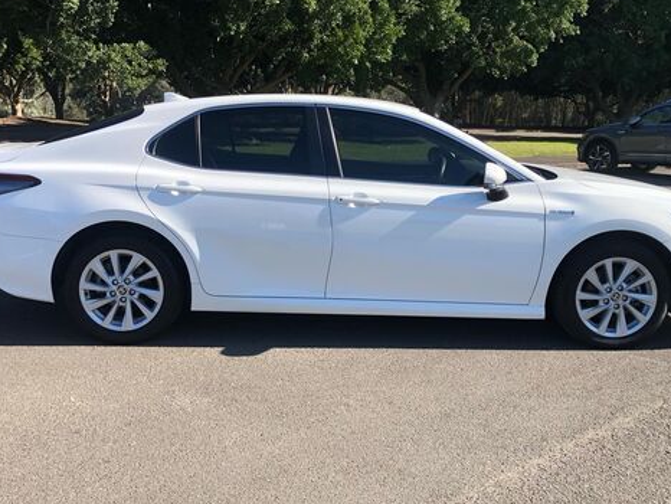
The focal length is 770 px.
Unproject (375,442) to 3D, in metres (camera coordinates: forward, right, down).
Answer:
(3.70, 0.19, 0.91)

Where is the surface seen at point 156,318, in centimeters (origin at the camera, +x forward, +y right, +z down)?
(500, -115, 43)

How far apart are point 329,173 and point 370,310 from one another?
0.93m

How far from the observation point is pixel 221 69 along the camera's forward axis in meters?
28.1

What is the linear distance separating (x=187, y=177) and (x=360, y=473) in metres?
2.37

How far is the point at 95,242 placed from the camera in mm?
4928

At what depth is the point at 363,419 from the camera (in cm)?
395

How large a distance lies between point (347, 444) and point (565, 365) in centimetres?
178

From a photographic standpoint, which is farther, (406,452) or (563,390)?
(563,390)

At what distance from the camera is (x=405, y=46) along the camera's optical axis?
2822 centimetres

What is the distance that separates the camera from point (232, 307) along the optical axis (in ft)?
16.5

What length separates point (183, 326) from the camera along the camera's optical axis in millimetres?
5453

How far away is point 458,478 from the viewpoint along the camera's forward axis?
3.37 m

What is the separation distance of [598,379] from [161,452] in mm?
2555

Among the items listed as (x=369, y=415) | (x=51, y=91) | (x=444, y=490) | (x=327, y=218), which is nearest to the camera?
(x=444, y=490)

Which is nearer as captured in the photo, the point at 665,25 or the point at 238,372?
the point at 238,372

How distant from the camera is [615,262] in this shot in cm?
502

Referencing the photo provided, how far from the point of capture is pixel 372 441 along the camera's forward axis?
146 inches

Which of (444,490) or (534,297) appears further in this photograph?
(534,297)

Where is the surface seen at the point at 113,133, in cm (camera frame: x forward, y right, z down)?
(512, -147, -79)

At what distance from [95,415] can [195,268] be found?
1.27m

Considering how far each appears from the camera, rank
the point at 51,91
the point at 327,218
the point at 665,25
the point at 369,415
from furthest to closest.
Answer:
the point at 51,91, the point at 665,25, the point at 327,218, the point at 369,415

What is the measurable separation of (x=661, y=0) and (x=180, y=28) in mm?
19021
